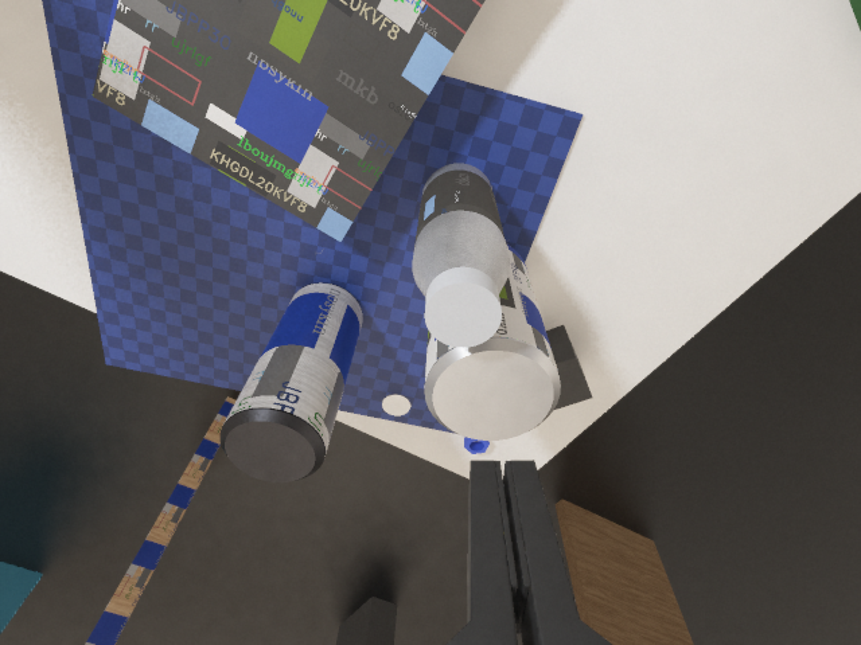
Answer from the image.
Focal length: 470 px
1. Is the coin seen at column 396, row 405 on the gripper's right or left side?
left
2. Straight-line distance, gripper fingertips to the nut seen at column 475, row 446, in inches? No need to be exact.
12
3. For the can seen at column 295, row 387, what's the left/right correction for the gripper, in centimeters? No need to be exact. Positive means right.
-9
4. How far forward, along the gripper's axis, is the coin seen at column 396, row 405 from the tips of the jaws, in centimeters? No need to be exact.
21
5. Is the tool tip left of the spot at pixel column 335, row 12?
no
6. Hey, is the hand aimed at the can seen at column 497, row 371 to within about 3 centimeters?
no
